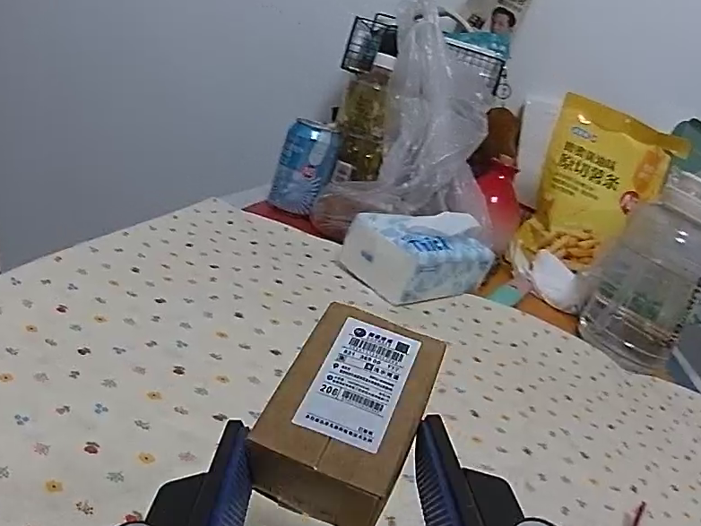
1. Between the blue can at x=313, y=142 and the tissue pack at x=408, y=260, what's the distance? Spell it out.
twenty-three centimetres
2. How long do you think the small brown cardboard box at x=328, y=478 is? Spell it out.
five centimetres
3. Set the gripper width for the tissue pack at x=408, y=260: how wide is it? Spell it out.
eight centimetres
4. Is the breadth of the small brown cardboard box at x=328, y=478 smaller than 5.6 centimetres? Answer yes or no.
yes
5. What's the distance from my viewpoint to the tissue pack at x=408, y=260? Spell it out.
forty-nine centimetres
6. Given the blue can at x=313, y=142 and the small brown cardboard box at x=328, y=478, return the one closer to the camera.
the small brown cardboard box
